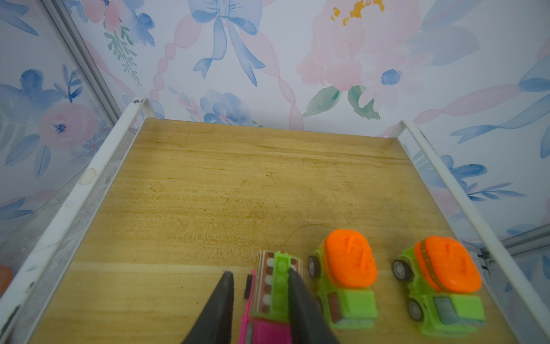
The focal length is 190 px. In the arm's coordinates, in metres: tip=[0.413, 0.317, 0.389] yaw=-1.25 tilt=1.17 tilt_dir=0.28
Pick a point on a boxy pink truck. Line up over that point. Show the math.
Boxy pink truck: at (271, 283)
Spot straight below the gripper: (258, 281)
Error right in the image ≈ 0.005 m
Error up in the image ≈ -0.003 m
Image right, in the arm's axes = (cos(yaw), sin(yaw)) = (cos(-1.25), sin(-1.25)) = (0.315, -0.949)
Image up, in the arm's axes = (-sin(yaw), cos(yaw)) = (0.949, 0.315)
Move = error right × image right + error up × image up = 0.005 × (0.315, -0.949) + (-0.003) × (0.949, 0.315) = (-0.001, -0.006) m
New position = tip + move = (0.413, 0.317) + (-0.001, -0.006) = (0.412, 0.311) m
Length of the move = √((-0.001)² + (-0.006)²) = 0.006 m
Lined up already (within 0.02 m)? 0.006 < 0.02, so yes
